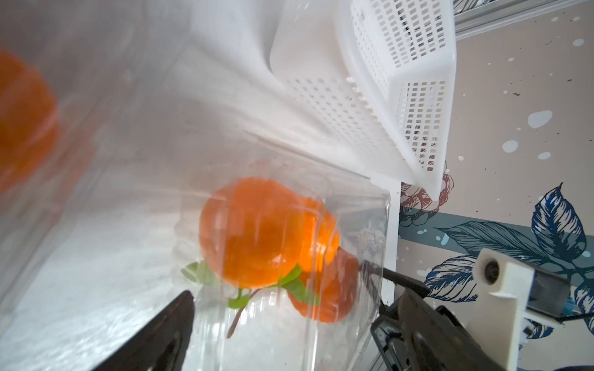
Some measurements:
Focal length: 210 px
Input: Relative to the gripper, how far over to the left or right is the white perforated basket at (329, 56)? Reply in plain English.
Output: To line the gripper up with the white perforated basket, it needs to move 0.021 metres to the right.
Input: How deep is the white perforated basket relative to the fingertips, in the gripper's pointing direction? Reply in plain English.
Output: The forward distance from the fingertips along the approach axis to the white perforated basket is 0.090 metres.
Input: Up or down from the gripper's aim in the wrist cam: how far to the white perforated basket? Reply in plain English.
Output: In the eye-in-hand camera, the up/down gap between the gripper's aim and the white perforated basket is 0.095 metres up.
